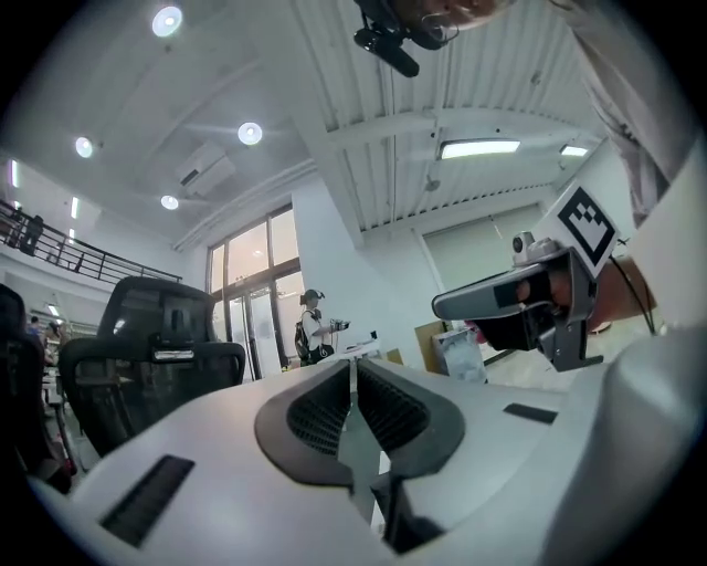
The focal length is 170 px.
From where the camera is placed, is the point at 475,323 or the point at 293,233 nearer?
the point at 475,323

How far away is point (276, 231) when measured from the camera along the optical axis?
394.7 centimetres

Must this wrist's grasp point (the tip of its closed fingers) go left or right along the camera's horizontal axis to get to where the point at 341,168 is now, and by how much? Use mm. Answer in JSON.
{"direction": "left", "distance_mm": 138}

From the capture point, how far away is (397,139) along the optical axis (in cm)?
141.4

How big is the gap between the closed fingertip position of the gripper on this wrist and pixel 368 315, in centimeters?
267.0

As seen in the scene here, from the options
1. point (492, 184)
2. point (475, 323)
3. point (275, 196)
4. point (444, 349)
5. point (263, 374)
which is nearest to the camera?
point (475, 323)

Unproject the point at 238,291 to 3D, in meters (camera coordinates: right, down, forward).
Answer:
(-2.882, 0.258, 3.682)

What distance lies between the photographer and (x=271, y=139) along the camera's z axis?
9.027 feet

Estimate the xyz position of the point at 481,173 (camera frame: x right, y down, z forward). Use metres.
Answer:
(2.062, -1.750, 2.025)

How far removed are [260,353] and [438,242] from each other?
14.174 feet

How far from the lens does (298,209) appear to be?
11.722 ft

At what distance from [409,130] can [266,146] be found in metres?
3.39

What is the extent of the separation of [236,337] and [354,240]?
351.4 centimetres

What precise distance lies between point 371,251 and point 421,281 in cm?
102.3

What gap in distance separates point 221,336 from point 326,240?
3.58m

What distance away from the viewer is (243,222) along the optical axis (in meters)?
4.11

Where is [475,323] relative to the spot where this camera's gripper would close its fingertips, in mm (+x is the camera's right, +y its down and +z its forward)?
(115, -11, 34)

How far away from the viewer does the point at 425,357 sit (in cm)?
233.4

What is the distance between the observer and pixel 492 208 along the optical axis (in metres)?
2.70

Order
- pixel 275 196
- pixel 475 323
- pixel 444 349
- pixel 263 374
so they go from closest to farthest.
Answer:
pixel 475 323
pixel 444 349
pixel 263 374
pixel 275 196

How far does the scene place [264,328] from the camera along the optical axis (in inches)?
131.77

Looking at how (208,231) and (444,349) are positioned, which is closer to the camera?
(444,349)

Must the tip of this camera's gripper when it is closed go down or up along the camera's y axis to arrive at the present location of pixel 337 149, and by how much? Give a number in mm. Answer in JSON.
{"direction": "up", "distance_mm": 1245}

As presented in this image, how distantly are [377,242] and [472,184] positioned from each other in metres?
2.01

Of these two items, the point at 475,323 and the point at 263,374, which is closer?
the point at 475,323

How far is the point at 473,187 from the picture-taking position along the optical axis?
2.37m

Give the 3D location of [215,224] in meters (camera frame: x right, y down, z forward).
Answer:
(-4.022, -1.643, 3.934)
